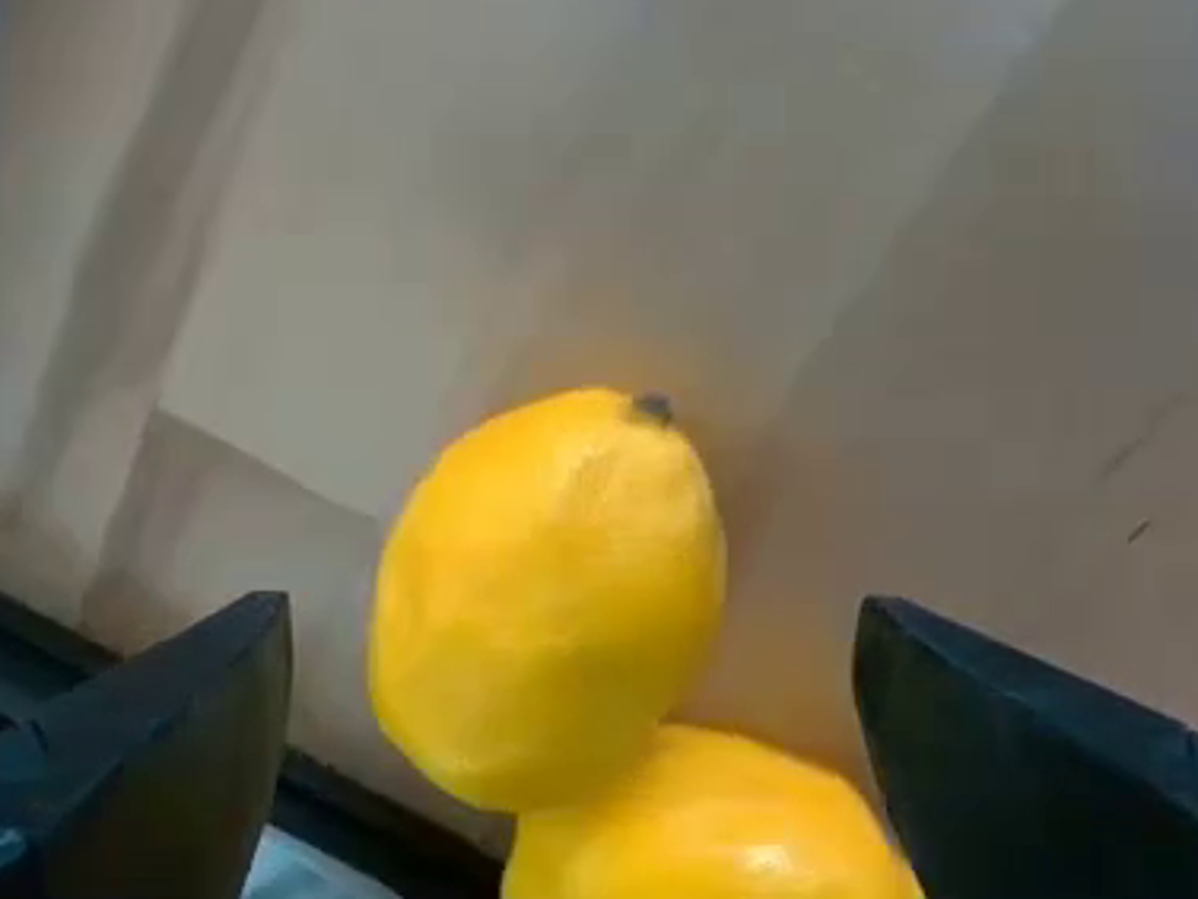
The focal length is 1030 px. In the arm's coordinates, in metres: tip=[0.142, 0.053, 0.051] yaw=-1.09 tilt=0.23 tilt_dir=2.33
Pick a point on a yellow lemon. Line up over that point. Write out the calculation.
Yellow lemon: at (554, 557)
Spot straight below the gripper: (620, 499)
Error right in the picture ≈ -0.008 m
Error up in the picture ≈ -0.006 m
Picture right, in the arm's axes = (cos(yaw), sin(yaw)) = (cos(-1.09), sin(-1.09)) = (0.462, -0.887)
Picture up, in the arm's axes = (-sin(yaw), cos(yaw)) = (0.887, 0.462)
Move = error right × picture right + error up × picture up = -0.008 × (0.462, -0.887) + (-0.006) × (0.887, 0.462) = (-0.009, 0.004) m
Goal = tip + move = (0.142, 0.053) + (-0.009, 0.004) = (0.133, 0.057) m
Length of the move = √((-0.009)² + 0.004²) = 0.010 m
Lined up to begin with (within 0.02 m)? 0.010 < 0.02, so yes
